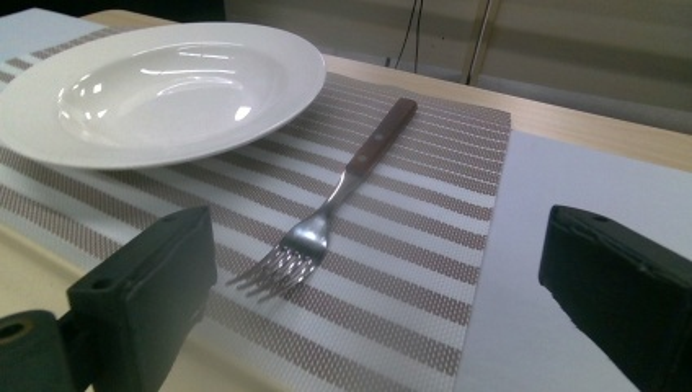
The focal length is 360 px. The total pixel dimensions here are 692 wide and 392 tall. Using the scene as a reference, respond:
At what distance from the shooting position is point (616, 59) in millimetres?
1071

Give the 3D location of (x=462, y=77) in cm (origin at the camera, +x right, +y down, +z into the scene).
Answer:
(43.4, -43.8, 129.6)

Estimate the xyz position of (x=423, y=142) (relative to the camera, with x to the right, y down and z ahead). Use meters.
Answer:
(0.056, -0.038, 0.249)

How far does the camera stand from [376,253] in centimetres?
17.8

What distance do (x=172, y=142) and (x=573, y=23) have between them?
4.152ft

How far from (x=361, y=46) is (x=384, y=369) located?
4.413 ft

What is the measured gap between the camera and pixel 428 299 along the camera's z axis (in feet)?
0.52

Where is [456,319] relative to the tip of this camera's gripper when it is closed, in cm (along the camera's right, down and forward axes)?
(3.9, 4.5, 4.1)

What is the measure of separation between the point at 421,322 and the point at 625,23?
1287mm

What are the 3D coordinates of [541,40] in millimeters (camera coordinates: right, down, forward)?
(631, -504, 1129)

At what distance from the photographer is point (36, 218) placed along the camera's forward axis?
0.19m

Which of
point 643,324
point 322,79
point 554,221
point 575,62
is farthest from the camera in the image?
point 575,62

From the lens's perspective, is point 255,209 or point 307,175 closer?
point 255,209

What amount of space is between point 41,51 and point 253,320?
1.265ft

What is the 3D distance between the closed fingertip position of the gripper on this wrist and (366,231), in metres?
0.08

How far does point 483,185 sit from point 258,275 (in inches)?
5.61

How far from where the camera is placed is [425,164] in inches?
9.12

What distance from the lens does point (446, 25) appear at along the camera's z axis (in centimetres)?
121.5

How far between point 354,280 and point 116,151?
0.494ft

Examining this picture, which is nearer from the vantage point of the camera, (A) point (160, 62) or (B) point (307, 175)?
(B) point (307, 175)

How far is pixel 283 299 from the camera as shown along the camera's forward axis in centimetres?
15.8

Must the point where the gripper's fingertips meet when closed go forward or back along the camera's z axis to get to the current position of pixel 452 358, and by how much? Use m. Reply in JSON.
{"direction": "forward", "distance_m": 0.029}

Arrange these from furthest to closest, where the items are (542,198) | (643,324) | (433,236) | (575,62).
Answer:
1. (575,62)
2. (542,198)
3. (433,236)
4. (643,324)

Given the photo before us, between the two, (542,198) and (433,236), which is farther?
(542,198)

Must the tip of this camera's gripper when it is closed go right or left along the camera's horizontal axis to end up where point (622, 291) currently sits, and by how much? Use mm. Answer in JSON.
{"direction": "right", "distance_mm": 46}

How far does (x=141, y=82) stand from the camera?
0.29 m

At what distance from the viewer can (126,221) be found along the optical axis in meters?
0.19
